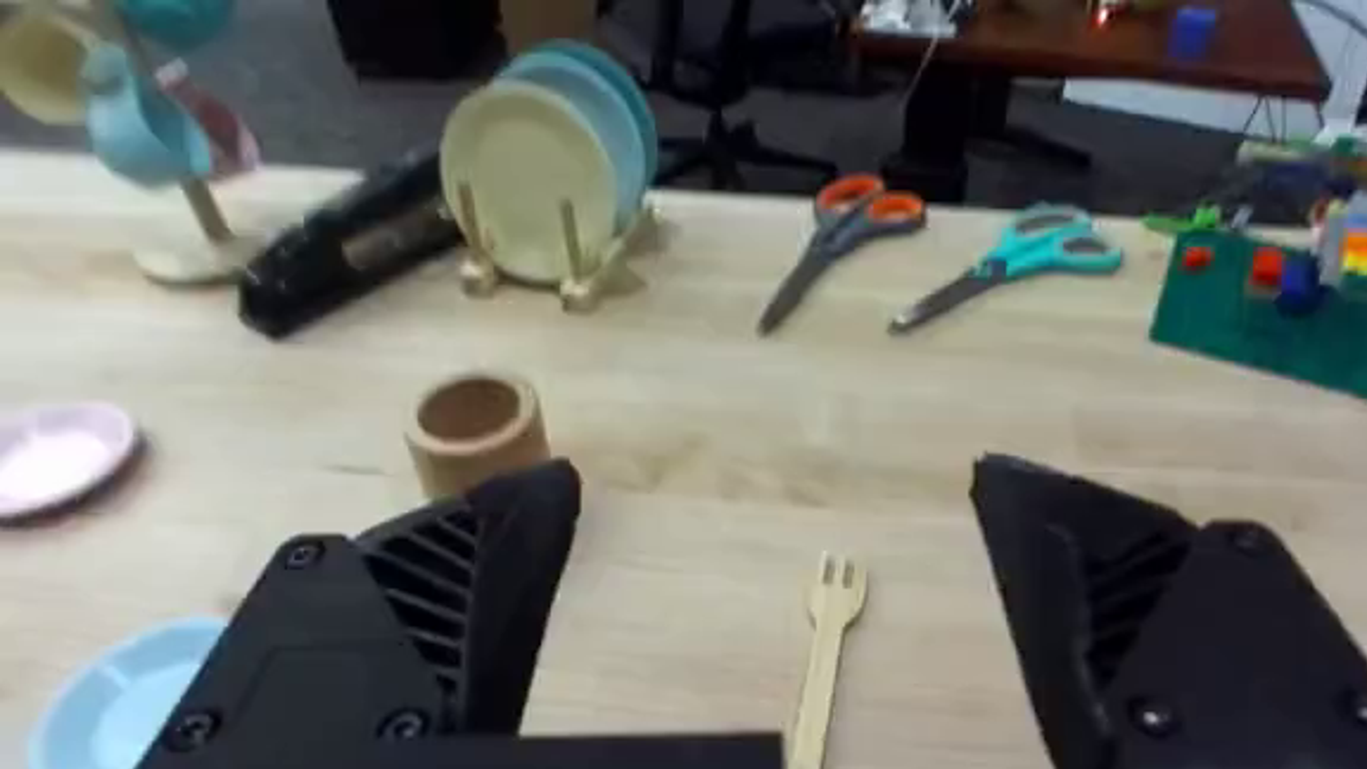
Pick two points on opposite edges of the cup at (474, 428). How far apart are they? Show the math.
Actual size ≈ 5.5 cm
Endpoints: (411, 452), (538, 405)
Size in pixels = √((538 − 411)² + (452 − 405)²) = 135 px
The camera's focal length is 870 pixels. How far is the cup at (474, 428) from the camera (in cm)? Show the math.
Depth = focal length × actual size ÷ size in pixels = 870 × 5.5 ÷ 135 = 35.4 cm
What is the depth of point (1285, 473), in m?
0.442
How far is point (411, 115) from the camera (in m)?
2.853
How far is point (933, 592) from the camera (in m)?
0.382
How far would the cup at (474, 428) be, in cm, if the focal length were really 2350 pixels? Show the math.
Depth = focal length × actual size ÷ size in pixels = 2350 × 5.5 ÷ 135 = 95.7 cm
